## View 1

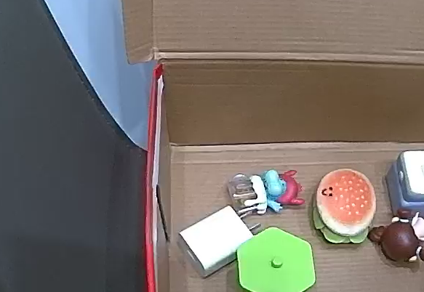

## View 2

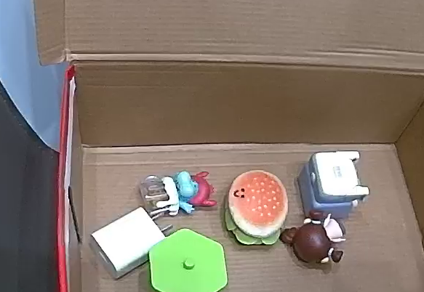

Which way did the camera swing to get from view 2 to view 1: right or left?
left

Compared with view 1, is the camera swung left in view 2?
no

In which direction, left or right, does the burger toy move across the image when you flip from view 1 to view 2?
left

